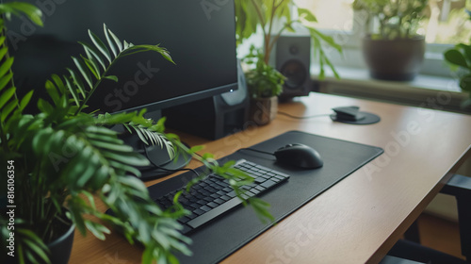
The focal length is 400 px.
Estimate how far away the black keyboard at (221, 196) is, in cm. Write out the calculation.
Edge pixels: (180, 223), (288, 174)
Real size ≈ 22.0 cm
Size in pixels = √((288 − 180)² + (223 − 174)²) = 119 px
Depth = focal length × real size / size in pixels = 400 × 22.0 / 119 = 73.9 cm
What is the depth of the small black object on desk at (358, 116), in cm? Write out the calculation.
Edge pixels: (329, 116), (380, 118)
Real size ≈ 16.3 cm
Size in pixels = √((380 − 329)² + (118 − 116)²) = 51 px
Depth = focal length × real size / size in pixels = 400 × 16.3 / 51 = 127.8 cm
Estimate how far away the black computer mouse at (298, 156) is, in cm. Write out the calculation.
Edge pixels: (273, 153), (323, 161)
Real size ≈ 11.7 cm
Size in pixels = √((323 − 273)² + (161 − 153)²) = 51 px
Depth = focal length × real size / size in pixels = 400 × 11.7 / 51 = 91.8 cm
